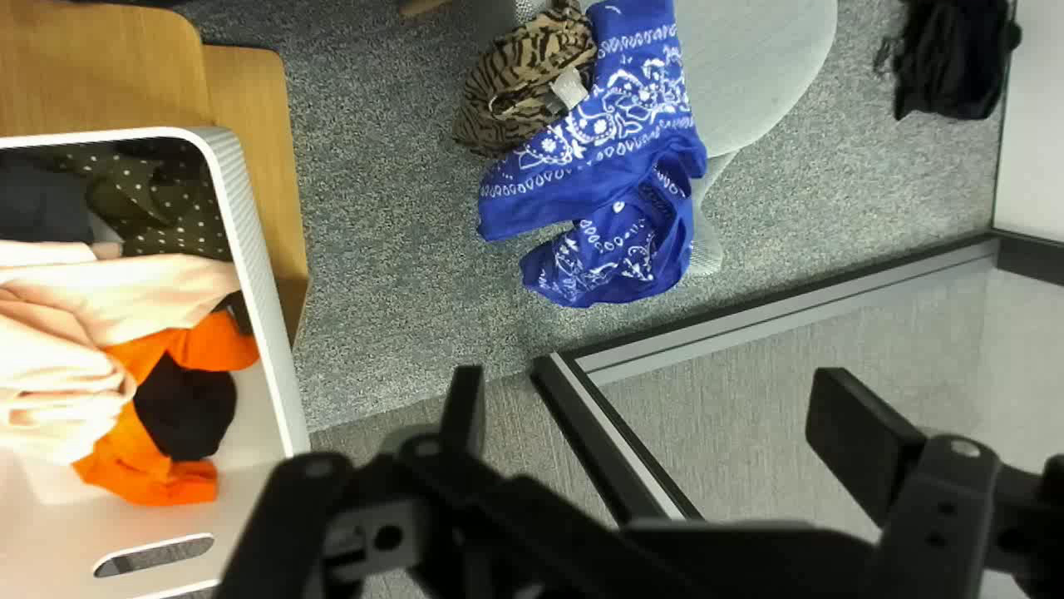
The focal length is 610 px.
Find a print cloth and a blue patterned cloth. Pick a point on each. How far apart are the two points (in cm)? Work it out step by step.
Print cloth: at (511, 105), depth ~ 48.2 cm
Blue patterned cloth: at (600, 173), depth ~ 49.9 cm
Offset in the image plane ~ 8.8 cm
Depth offset = 49.9 - 48.2 = 1.7 cm
Straight-line distance = sqrt(offset in the image plane**2 + depth offset**2) = sqrt(8.8**2 + 1.7**2) = 9.0 cm
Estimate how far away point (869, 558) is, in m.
0.078
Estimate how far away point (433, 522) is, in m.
0.114
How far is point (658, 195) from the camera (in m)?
0.529
